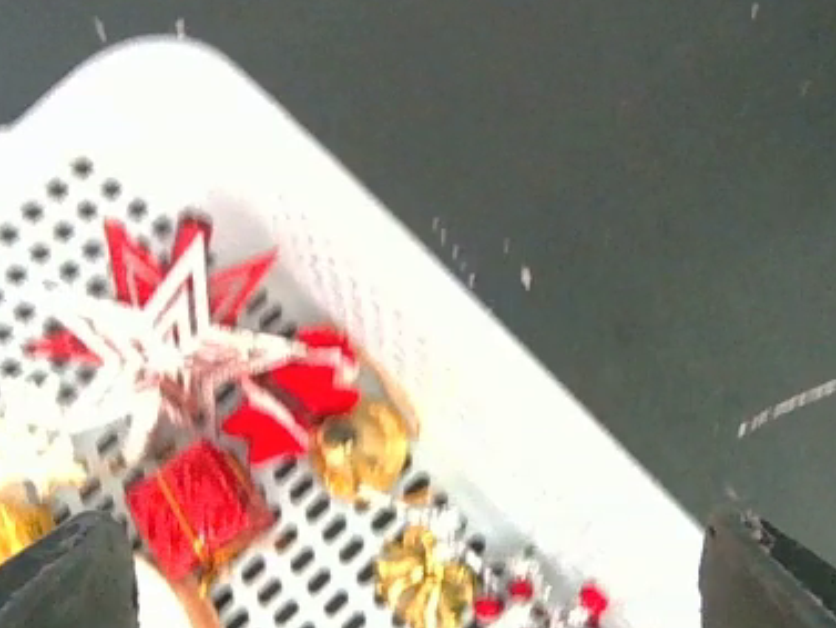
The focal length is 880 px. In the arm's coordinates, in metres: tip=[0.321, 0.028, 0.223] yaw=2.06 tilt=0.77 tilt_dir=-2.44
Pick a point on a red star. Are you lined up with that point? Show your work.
Red star: pixel (136, 271)
Where the gripper would land, going straight down: (546, 545)
Gap right in the picture ≈ -0.134 m
Gap up in the picture ≈ 0.088 m
Picture right, in the arm's axes = (cos(yaw), sin(yaw)) = (cos(2.06), sin(2.06)) = (-0.470, 0.883)
Picture up, in the arm's axes = (-sin(yaw), cos(yaw)) = (-0.883, -0.470)
Move = gap right × picture right + gap up × picture up = -0.134 × (-0.470, 0.883) + 0.088 × (-0.883, -0.470) = (-0.015, -0.160) m
Target = tip + move = (0.321, 0.028) + (-0.015, -0.160) = (0.306, -0.132) m
Distance to move = √((-0.015)² + (-0.160)²) = 0.161 m
Lined up (within 0.02 m)? 0.161 ≥ 0.02, so no
